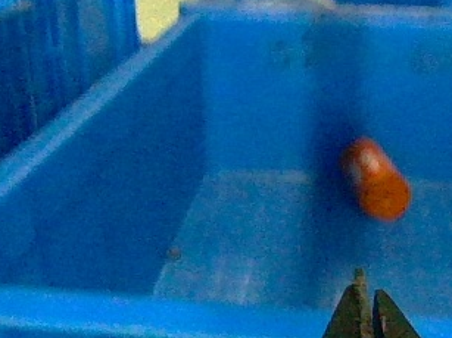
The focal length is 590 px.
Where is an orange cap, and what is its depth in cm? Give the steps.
Location: (383, 191)
Edges: (357, 195), (394, 166)
Span in pixels = sqrt((394 - 357)^2 + (195 - 166)^2) = 47 px
Actual span: about 4.2 cm
Depth = focal length * actual span / span in pixels = 590 * 4.2 / 47 = 52.7 cm
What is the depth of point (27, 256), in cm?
23.2
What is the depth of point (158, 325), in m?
0.152
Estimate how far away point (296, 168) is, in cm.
57.4
